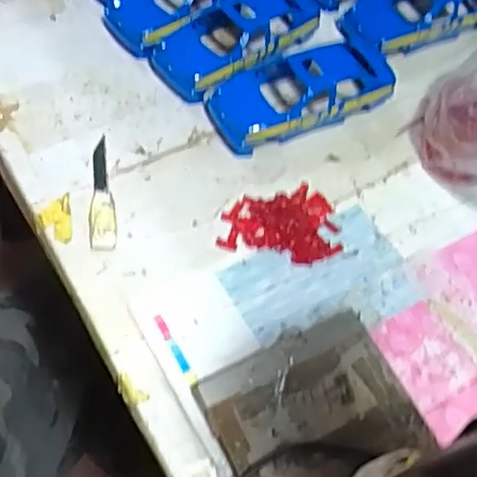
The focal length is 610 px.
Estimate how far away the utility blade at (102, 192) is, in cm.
37.5
